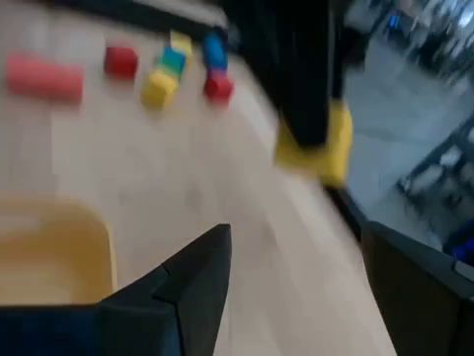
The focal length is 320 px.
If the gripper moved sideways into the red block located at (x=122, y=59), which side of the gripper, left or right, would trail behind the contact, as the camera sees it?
right
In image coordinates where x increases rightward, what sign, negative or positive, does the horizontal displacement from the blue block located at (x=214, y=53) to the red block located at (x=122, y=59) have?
negative
